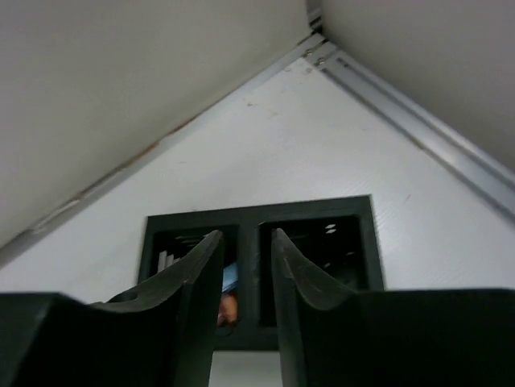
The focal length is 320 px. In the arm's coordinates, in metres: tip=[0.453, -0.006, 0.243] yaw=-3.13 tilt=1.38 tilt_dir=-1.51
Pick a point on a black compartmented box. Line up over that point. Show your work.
Black compartmented box: pixel (333, 230)
Going straight down, the gripper lands at: (306, 308)
Error right in the image ≈ 0.037 m
Error up in the image ≈ 0.037 m
Image right, in the arm's axes = (cos(yaw), sin(yaw)) = (cos(-3.13), sin(-3.13)) = (-1.000, -0.012)
Image up, in the arm's axes = (-sin(yaw), cos(yaw)) = (0.012, -1.000)
Move = error right × image right + error up × image up = 0.037 × (-1.000, -0.012) + 0.037 × (0.012, -1.000) = (-0.037, -0.037) m
Goal = tip + move = (0.453, -0.006) + (-0.037, -0.037) = (0.416, -0.043) m
Length of the move = √((-0.037)² + (-0.037)²) = 0.052 m
Lined up to begin with (within 0.02 m)? 0.052 ≥ 0.02, so no
